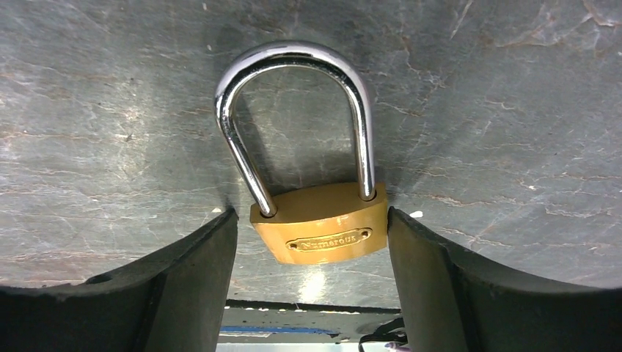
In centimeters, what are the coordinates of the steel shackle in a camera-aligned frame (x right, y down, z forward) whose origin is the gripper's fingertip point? (-0.9, -5.0, -6.8)
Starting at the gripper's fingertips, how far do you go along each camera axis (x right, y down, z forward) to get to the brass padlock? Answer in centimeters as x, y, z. (0.4, 0.0, -2.2)
